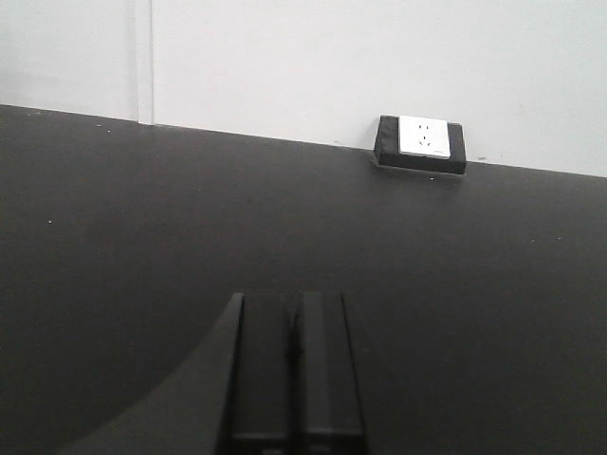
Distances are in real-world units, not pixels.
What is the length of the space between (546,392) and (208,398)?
35.1 cm

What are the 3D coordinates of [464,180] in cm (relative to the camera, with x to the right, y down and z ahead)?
(28.4, -4.4, 76.7)

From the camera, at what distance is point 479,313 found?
1.411 ft

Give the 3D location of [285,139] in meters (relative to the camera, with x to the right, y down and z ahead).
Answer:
(-0.010, -0.127, 0.877)

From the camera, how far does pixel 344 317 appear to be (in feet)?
0.343

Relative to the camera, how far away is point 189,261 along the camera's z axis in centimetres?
45.7

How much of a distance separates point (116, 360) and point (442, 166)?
0.619 meters

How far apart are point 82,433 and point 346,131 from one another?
0.690 metres

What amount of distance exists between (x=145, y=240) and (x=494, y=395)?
344mm

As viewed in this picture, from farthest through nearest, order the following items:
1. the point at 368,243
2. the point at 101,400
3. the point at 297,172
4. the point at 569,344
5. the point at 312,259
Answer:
the point at 297,172, the point at 368,243, the point at 312,259, the point at 569,344, the point at 101,400

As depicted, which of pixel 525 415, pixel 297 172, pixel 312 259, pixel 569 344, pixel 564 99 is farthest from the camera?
pixel 564 99

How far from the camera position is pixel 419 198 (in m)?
0.677

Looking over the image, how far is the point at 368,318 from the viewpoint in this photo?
0.404 meters

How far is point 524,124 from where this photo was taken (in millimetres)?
841

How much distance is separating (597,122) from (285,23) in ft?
1.884

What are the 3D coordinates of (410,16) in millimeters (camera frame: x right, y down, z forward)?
(197, -314, 773)

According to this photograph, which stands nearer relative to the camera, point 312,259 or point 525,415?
point 525,415

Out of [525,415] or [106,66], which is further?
[106,66]

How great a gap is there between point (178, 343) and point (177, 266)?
0.107m

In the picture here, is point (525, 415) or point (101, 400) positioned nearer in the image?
point (101, 400)

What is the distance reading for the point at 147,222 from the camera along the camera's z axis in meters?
0.519

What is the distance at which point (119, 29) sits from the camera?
0.808 meters

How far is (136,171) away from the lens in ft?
2.142
